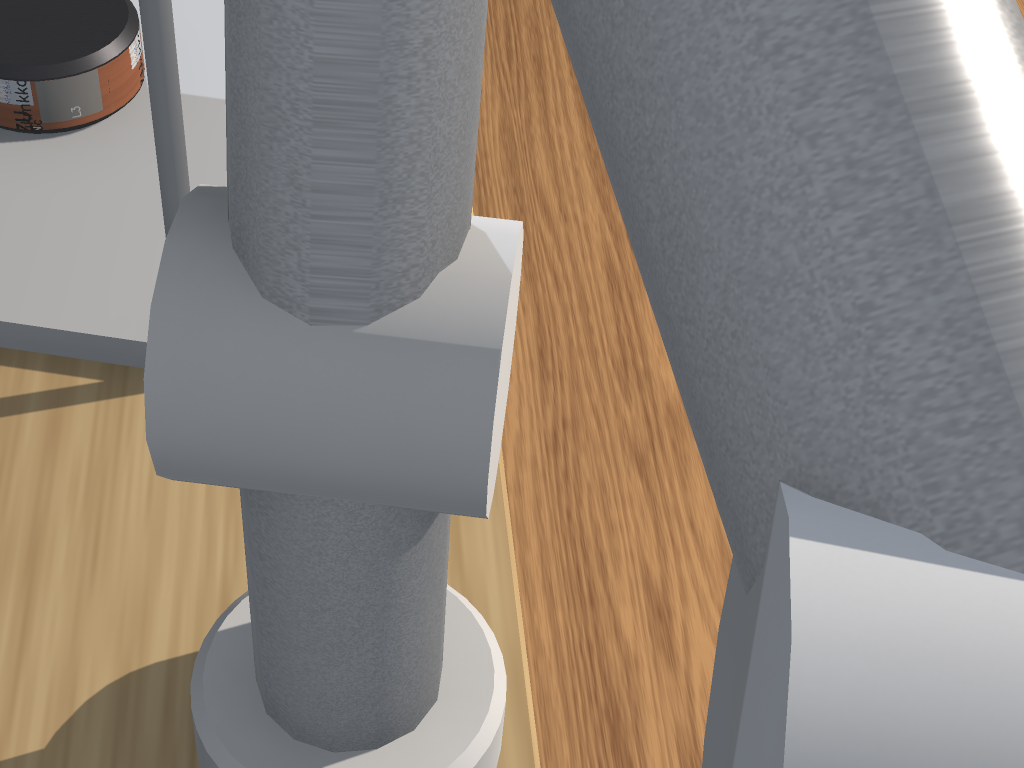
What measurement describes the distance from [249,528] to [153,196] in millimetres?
294

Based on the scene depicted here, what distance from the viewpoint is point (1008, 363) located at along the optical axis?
0.175m

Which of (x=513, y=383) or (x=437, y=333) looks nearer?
(x=437, y=333)

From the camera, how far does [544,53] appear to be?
2018 mm

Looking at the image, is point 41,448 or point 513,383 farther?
point 513,383

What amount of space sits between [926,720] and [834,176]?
61mm

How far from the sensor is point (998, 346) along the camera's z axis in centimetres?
17.5

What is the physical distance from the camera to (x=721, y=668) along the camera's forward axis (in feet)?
0.721

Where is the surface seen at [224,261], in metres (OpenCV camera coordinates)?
(-0.065, -0.028, 0.364)

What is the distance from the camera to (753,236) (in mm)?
186

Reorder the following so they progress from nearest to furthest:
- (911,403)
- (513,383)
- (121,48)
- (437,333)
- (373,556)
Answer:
1. (911,403)
2. (437,333)
3. (373,556)
4. (121,48)
5. (513,383)

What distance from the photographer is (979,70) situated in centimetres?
18.5

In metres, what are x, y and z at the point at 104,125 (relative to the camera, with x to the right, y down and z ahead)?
(-0.180, -0.114, 0.713)

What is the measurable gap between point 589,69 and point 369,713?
0.289m

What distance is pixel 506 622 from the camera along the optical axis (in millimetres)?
550

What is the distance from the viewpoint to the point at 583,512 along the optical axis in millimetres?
1481

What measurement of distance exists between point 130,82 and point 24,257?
0.110m

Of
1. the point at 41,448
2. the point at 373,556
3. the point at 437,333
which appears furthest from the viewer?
the point at 41,448

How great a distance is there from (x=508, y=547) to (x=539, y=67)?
1.492 m

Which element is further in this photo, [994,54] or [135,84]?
[135,84]

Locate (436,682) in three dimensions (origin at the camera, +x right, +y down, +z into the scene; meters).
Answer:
(-0.022, 0.088, 0.477)

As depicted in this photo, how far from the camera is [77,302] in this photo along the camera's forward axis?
630mm

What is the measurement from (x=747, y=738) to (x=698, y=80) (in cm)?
7.7
